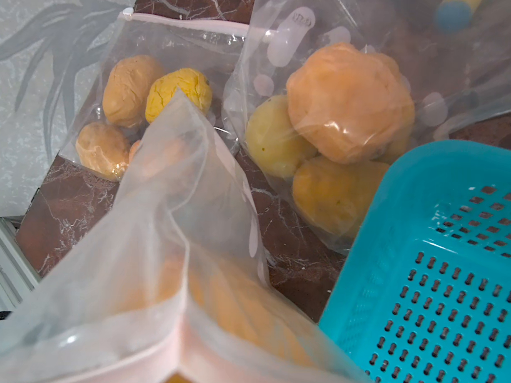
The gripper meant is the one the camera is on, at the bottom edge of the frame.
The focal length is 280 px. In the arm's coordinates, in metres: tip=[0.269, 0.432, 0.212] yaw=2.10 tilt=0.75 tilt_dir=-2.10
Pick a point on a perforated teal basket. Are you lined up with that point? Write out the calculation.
Perforated teal basket: at (479, 308)
Where the gripper would land if lowered vertically: (308, 313)
Error right in the picture ≈ 0.130 m
Error up in the picture ≈ 0.011 m
Picture right, in the arm's axes = (cos(yaw), sin(yaw)) = (cos(2.10), sin(2.10)) = (-0.505, 0.863)
Picture up, in the arm's axes = (-sin(yaw), cos(yaw)) = (-0.863, -0.505)
Move = error right × picture right + error up × picture up = 0.130 × (-0.505, 0.863) + 0.011 × (-0.863, -0.505) = (-0.075, 0.107) m
Target = tip + move = (0.269, 0.432) + (-0.075, 0.107) = (0.194, 0.539) m
Length of the move = √((-0.075)² + 0.107²) = 0.131 m
Lined up (within 0.02 m)? 0.131 ≥ 0.02, so no
